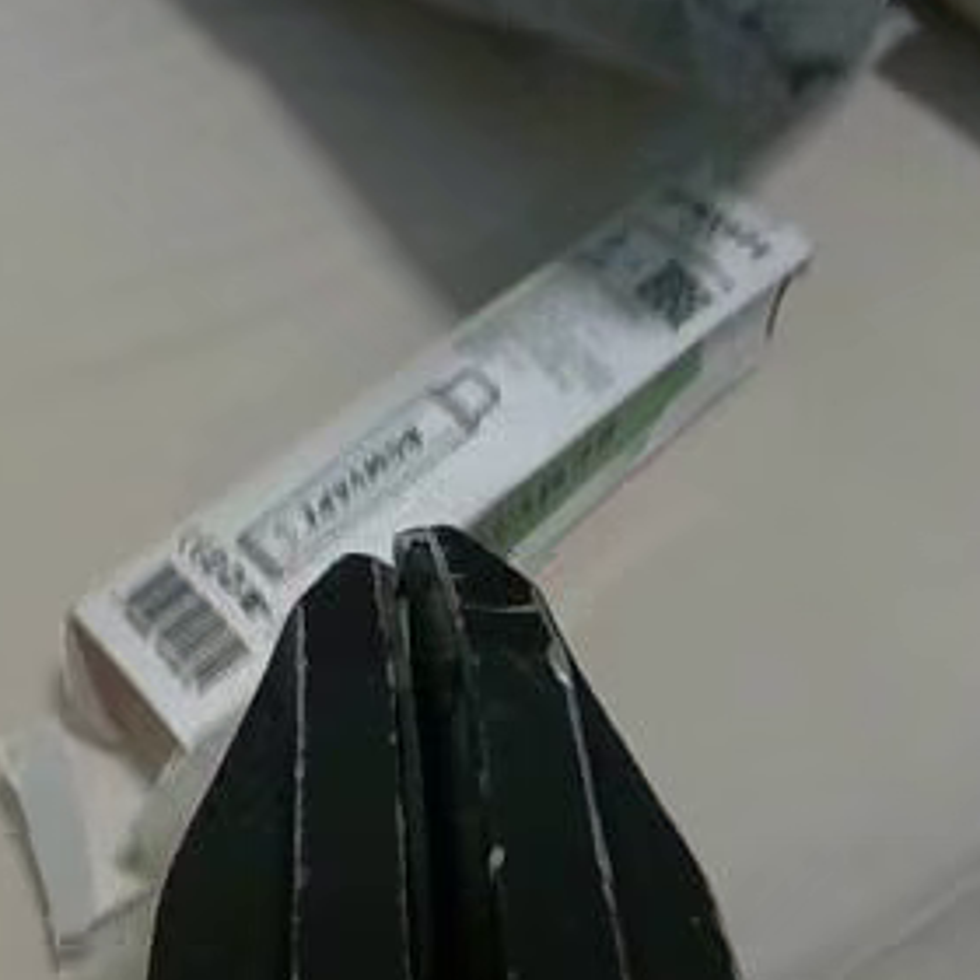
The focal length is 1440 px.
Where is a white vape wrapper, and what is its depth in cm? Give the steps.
Location: (505, 432)
Opposite edges: (21, 821), (753, 206)
Span in the image = √((753 − 21)² + (821 − 206)²) = 956 px
Actual span ≈ 16.5 cm
Depth = focal length × actual span / span in the image = 1440 × 16.5 / 956 = 24.9 cm
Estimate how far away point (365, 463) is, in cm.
23.6
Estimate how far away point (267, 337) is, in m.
0.292
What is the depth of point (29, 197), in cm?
32.4
